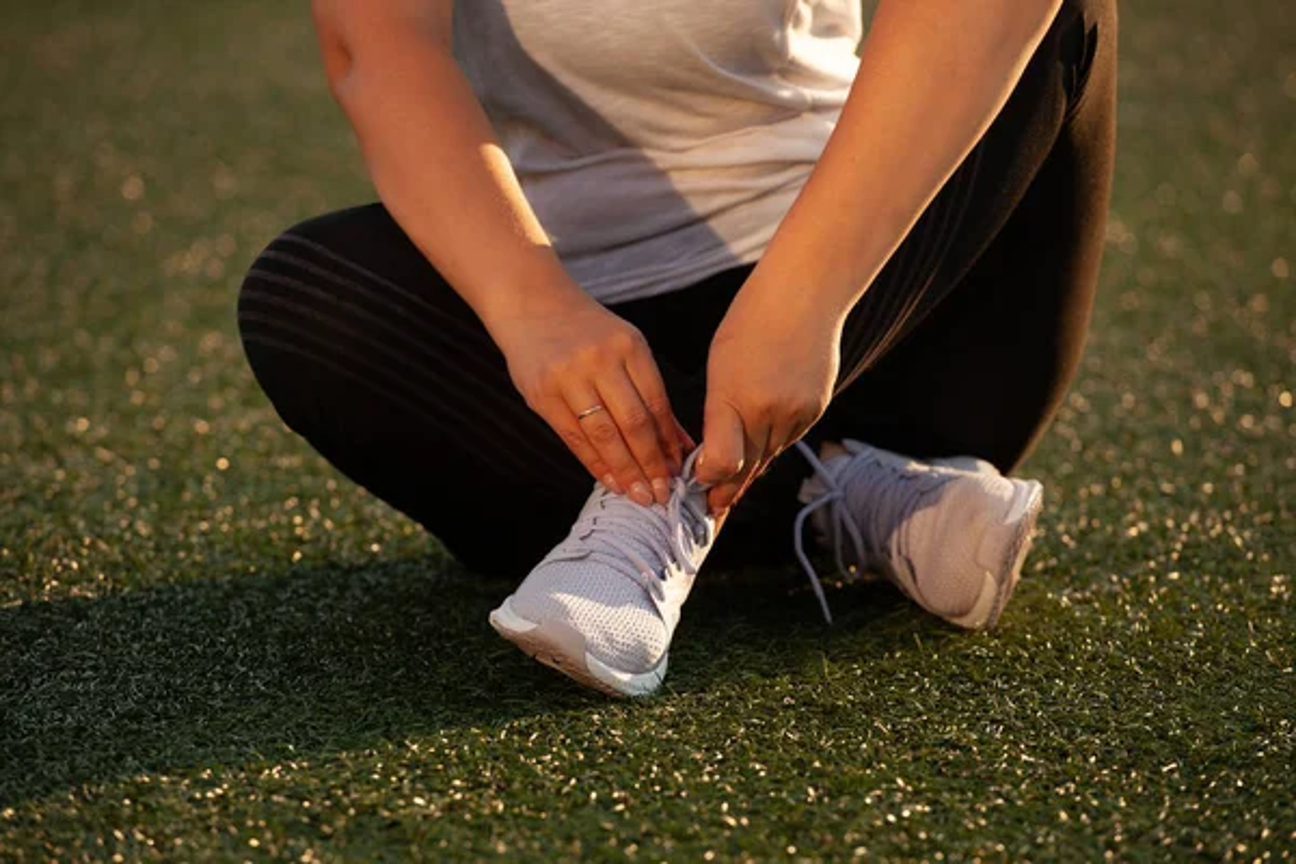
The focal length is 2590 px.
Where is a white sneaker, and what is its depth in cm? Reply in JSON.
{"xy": [923, 528], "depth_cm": 188.6}
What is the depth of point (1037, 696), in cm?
177.0
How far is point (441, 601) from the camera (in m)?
1.948
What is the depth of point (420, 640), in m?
1.863
